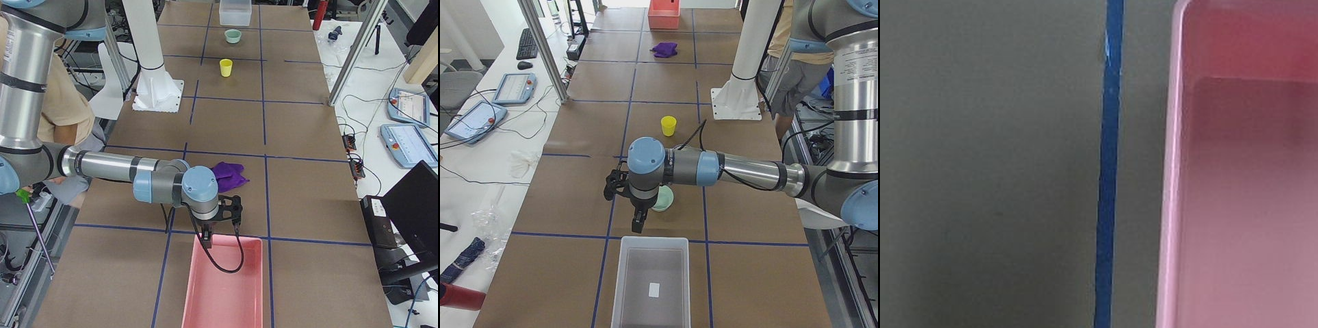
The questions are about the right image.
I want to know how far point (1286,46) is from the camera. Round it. 31 cm.
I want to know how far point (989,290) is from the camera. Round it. 36 cm.
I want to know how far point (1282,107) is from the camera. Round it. 35 cm.
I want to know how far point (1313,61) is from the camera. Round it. 32 cm.
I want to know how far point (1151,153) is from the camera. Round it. 35 cm.
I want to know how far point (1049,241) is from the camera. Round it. 36 cm.
